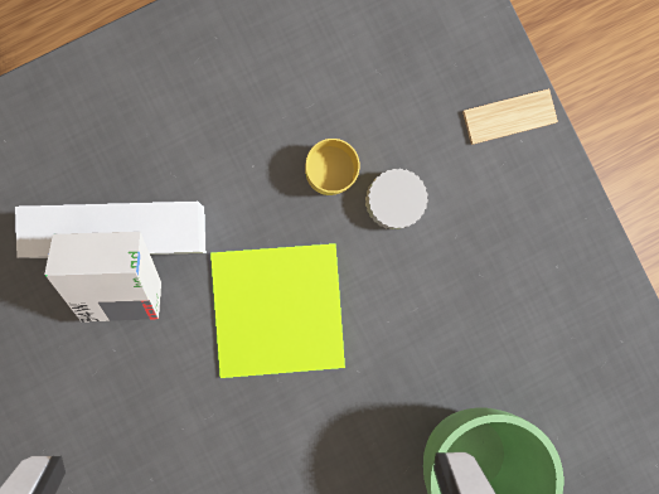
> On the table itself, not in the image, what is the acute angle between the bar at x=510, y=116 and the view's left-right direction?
Around 15°.
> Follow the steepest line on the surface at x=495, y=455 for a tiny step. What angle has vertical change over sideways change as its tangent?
Around 0°.
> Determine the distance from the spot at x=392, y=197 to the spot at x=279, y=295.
Around 113mm.
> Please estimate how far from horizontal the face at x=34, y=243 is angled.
Around 0°.
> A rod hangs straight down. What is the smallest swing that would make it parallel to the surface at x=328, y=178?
Around 90°.
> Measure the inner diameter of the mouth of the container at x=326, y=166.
Around 38mm.
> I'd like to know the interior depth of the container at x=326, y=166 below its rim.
Around 19mm.
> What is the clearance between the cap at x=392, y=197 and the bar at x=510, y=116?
Around 53mm.
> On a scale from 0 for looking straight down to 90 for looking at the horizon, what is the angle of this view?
Around 6°.
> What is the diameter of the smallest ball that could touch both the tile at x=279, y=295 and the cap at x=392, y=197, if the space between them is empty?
Around 34mm.
